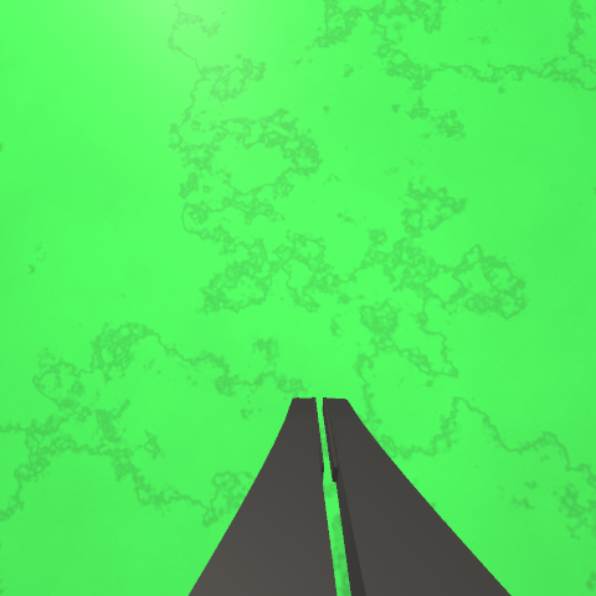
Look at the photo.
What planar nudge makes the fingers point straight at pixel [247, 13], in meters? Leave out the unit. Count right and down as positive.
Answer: [-0.027, -0.117]
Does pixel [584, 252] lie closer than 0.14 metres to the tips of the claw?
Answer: yes
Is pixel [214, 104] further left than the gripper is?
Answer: yes
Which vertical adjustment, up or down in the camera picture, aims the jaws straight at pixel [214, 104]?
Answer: up
